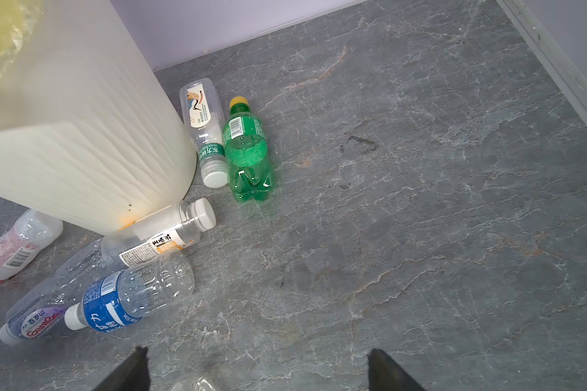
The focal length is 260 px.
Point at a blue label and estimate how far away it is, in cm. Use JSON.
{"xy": [106, 316], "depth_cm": 29.7}
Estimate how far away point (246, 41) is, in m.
0.515
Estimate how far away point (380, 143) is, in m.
0.343
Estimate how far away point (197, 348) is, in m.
0.308
